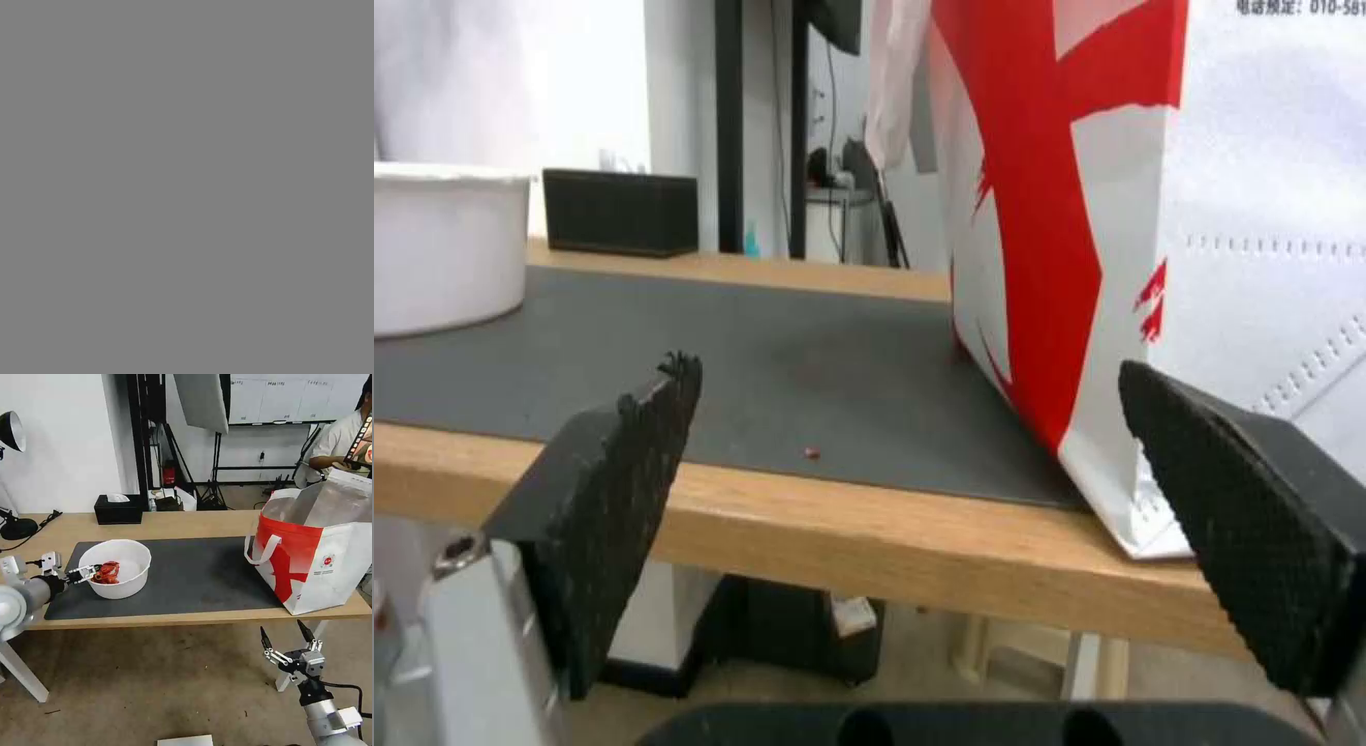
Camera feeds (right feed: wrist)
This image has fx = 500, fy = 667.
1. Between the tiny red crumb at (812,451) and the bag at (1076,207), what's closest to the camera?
the bag
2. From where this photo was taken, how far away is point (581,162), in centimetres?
roughly 91.8 cm
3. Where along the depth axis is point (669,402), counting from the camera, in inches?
roughly 4.3 in
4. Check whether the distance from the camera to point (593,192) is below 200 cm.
yes
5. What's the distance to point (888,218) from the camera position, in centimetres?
roughly 296.0 cm
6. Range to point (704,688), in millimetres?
roughly 1151 mm
